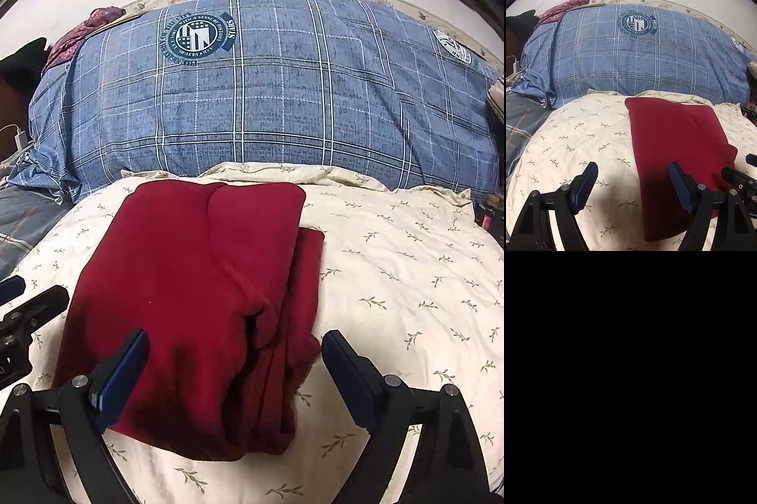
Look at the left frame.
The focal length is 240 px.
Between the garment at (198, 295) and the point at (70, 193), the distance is 0.507 m.
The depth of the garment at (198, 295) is 0.146 m.
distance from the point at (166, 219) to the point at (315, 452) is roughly 0.212 m
